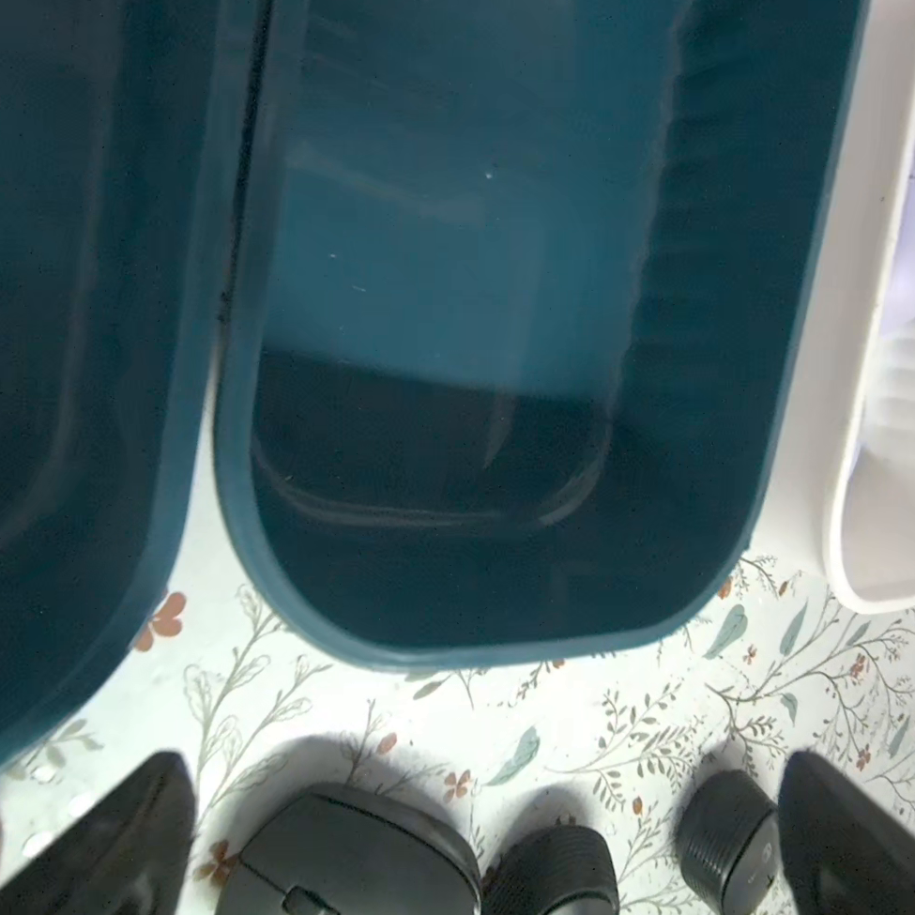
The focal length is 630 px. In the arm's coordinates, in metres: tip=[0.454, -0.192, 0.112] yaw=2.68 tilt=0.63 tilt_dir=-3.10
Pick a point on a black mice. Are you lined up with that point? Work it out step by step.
Black mice: at (346, 911)
Going straight down, the gripper lands at: (379, 649)
Error right in the picture ≈ 0.003 m
Error up in the picture ≈ -0.098 m
Picture right, in the arm's axes = (cos(yaw), sin(yaw)) = (cos(2.68), sin(2.68)) = (-0.895, 0.445)
Picture up, in the arm's axes = (-sin(yaw), cos(yaw)) = (-0.445, -0.895)
Move = error right × picture right + error up × picture up = 0.003 × (-0.895, 0.445) + (-0.098) × (-0.445, -0.895) = (0.041, 0.089) m
Target = tip + move = (0.454, -0.192) + (0.041, 0.089) = (0.495, -0.103) m
Distance to move = √(0.041² + 0.089²) = 0.098 m
Lined up (within 0.02 m)? 0.098 ≥ 0.02, so no
